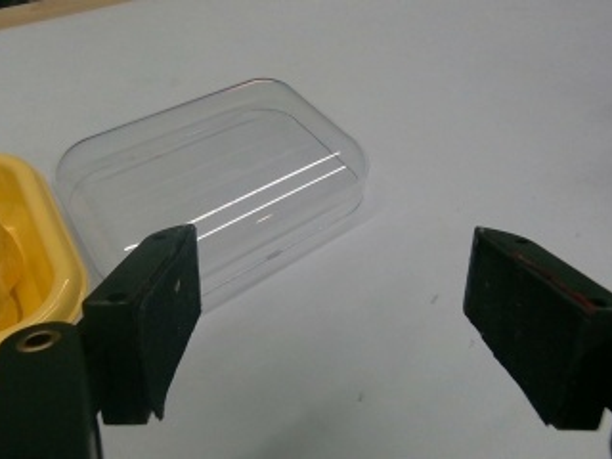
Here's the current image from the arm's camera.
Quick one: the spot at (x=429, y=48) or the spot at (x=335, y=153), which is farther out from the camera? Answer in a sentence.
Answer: Comparing how far the spot at (x=335, y=153) and the spot at (x=429, y=48) are from the camera, the farther is the spot at (x=429, y=48).
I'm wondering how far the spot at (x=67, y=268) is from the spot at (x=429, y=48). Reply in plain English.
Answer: Straight-line distance, the spot at (x=429, y=48) to the spot at (x=67, y=268): 28.9 centimeters.
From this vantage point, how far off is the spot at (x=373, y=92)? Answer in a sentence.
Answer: The distance from the camera to the spot at (x=373, y=92) is 27.1 centimeters.
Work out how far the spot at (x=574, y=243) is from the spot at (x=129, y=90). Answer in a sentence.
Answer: As the crow flies, the spot at (x=574, y=243) to the spot at (x=129, y=90) is 26.4 centimeters.
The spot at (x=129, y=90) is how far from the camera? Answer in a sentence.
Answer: As far as I can tell, the spot at (x=129, y=90) is 25.4 centimeters from the camera.
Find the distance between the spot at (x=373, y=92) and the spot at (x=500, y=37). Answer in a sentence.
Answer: The spot at (x=500, y=37) lies at a distance from the spot at (x=373, y=92) of about 14.1 centimeters.
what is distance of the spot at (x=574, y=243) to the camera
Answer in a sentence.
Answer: The spot at (x=574, y=243) lies at roughly 20.3 centimeters from the camera.
